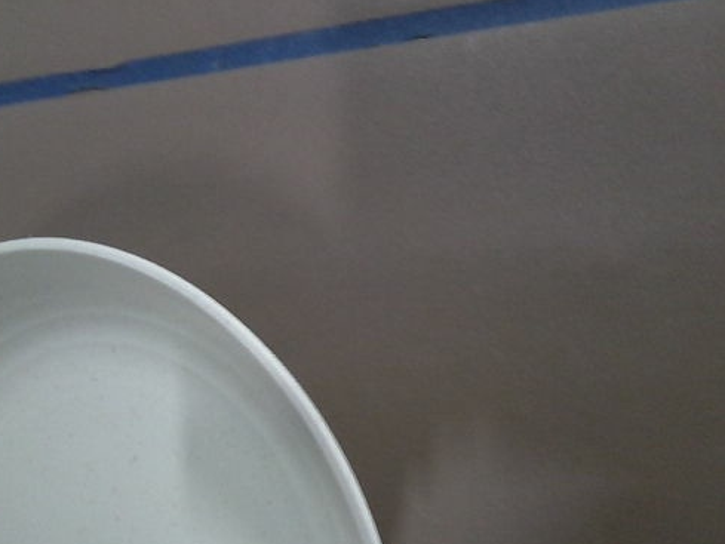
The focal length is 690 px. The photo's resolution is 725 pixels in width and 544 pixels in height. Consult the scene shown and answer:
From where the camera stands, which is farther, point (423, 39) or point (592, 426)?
point (423, 39)

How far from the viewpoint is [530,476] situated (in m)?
0.23

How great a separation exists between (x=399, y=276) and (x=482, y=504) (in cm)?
8.3

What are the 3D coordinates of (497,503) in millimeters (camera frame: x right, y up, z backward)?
(46, -78, -230)

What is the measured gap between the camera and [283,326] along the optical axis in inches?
9.85

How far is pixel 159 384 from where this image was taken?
19.4 cm

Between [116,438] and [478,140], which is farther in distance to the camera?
[478,140]

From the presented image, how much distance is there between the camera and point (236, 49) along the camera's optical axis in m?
0.26

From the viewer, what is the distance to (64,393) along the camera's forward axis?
0.657ft

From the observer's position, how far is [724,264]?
0.729 feet

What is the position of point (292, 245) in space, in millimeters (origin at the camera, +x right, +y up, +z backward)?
(-26, 10, -252)

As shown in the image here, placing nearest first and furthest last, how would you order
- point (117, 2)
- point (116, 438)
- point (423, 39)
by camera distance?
point (116, 438)
point (423, 39)
point (117, 2)

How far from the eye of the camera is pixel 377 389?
242 millimetres

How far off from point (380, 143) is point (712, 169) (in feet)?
0.36

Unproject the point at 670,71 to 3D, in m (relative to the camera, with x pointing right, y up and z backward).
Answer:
(0.100, 0.065, -0.230)

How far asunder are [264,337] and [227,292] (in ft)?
0.07

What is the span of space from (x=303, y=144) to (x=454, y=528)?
0.481 feet

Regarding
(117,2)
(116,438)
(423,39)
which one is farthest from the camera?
(117,2)

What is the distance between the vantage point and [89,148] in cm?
27.2

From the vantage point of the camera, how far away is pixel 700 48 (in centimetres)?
22.9

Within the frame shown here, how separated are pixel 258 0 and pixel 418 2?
0.06m

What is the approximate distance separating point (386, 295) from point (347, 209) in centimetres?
3.4

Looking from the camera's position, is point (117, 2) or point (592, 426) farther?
point (117, 2)
